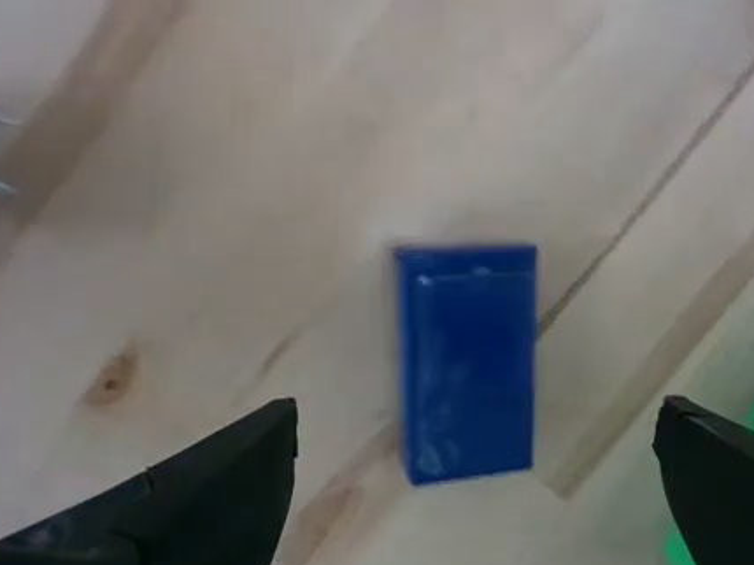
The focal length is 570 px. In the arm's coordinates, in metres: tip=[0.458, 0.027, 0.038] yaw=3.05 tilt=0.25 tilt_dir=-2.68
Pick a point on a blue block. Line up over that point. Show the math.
Blue block: pixel (465, 358)
Spot straight below the gripper: (441, 371)
Offset right in the picture ≈ 0.006 m
Offset up in the picture ≈ 0.003 m
Picture right, in the arm's axes = (cos(yaw), sin(yaw)) = (cos(3.05), sin(3.05)) = (-0.996, 0.091)
Picture up, in the arm's axes = (-sin(yaw), cos(yaw)) = (-0.091, -0.996)
Move = offset right * picture right + offset up * picture up = 0.006 * (-0.996, 0.091) + 0.003 * (-0.091, -0.996) = (-0.006, -0.002) m
Goal = tip + move = (0.458, 0.027) + (-0.006, -0.002) = (0.452, 0.025) m
Length of the move = sqrt((-0.006)^2 + (-0.002)^2) = 0.006 m
Lined up before moving (within 0.02 m)? 0.006 < 0.02, so yes
